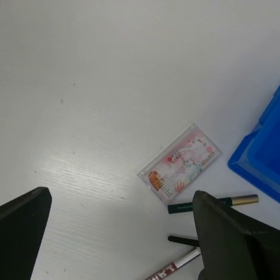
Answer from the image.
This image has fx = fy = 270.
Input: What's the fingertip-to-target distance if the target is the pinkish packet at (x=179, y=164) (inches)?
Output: 9.9 in.
